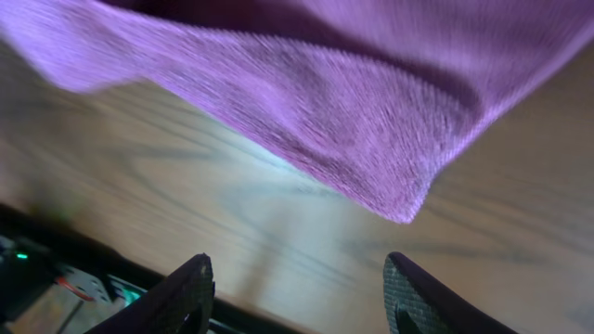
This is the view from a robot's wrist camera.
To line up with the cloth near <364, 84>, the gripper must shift right.
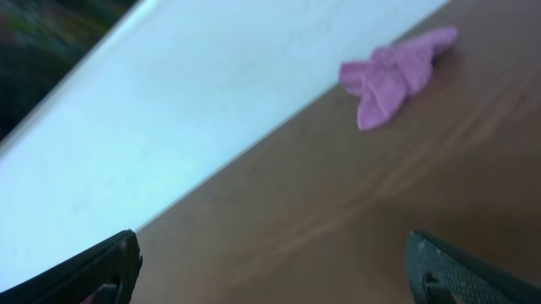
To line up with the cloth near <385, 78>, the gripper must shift right.
